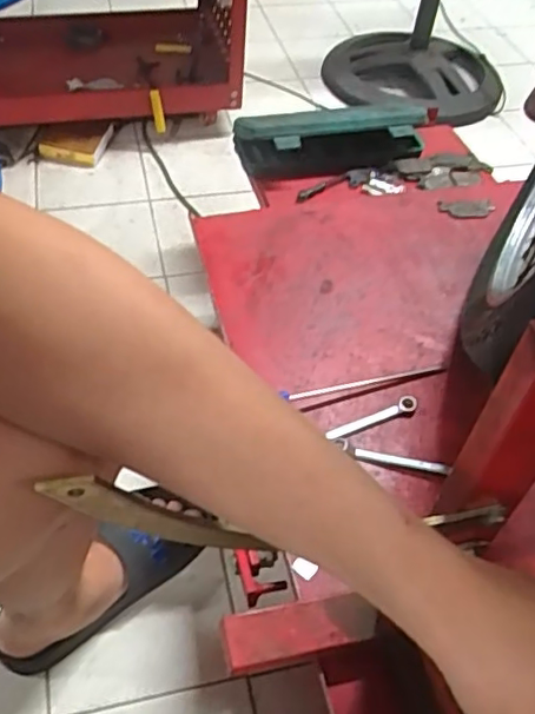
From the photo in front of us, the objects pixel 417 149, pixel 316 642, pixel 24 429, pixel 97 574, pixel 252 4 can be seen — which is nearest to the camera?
pixel 24 429

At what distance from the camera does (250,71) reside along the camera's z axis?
140.3cm

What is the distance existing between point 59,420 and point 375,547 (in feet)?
0.44

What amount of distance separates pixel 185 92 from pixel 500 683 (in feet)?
3.77

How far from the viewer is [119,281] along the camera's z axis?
10.67 inches

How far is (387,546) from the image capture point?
26.2cm

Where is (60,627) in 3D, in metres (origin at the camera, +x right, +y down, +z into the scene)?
(-0.198, 0.256, 0.649)

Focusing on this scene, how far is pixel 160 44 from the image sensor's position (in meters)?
1.32

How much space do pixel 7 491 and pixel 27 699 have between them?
1.650 ft

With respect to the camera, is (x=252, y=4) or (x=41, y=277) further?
(x=252, y=4)

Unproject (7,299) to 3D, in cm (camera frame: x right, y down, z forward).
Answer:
(-10.0, -2.2, 25.1)

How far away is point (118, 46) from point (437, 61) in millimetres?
669

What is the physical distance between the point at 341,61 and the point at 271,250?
0.76 m

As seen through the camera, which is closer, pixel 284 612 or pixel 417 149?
pixel 284 612

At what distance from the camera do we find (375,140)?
3.084 ft

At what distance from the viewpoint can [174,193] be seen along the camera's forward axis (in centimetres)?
118.4

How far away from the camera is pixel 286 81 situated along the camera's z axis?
1.40 m

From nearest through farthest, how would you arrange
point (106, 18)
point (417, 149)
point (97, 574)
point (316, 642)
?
point (316, 642) → point (97, 574) → point (417, 149) → point (106, 18)

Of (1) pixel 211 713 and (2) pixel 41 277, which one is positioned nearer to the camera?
(2) pixel 41 277

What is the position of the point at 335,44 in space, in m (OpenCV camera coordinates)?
(0.159, -0.730, 1.511)

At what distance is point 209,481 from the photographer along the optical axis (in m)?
0.27

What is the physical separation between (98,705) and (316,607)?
0.29 metres

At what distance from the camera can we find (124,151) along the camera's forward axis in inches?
48.16
